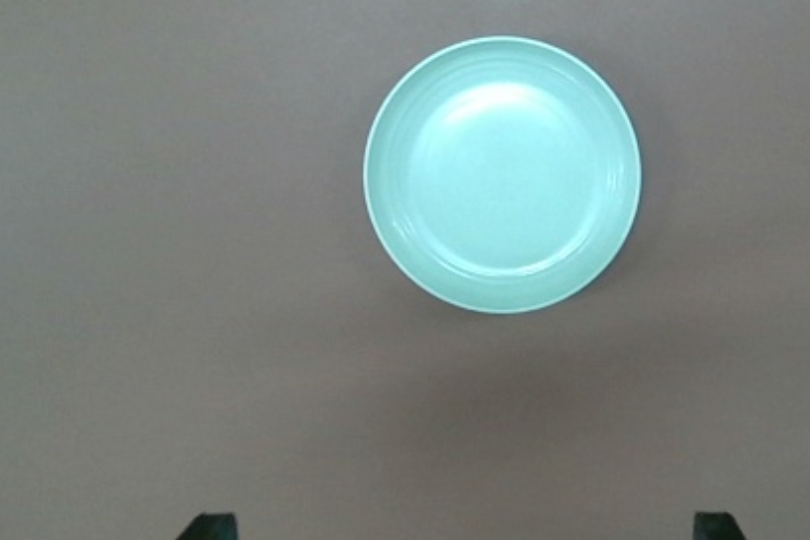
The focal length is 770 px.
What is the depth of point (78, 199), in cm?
57.5
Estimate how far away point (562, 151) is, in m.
0.566
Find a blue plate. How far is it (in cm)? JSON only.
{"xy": [503, 171], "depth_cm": 56.9}
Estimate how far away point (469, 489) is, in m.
0.613
